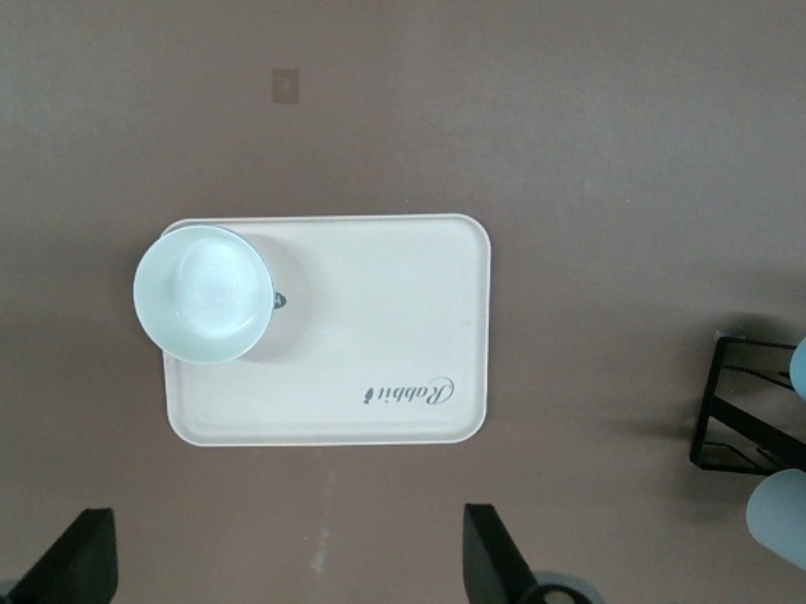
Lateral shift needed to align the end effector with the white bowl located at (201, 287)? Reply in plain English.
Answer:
107 millimetres to the left.
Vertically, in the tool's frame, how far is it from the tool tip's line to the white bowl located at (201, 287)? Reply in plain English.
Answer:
Approximately 36 millimetres up.
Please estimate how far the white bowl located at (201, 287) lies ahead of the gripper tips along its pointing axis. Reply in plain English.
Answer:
Around 375 millimetres to go.
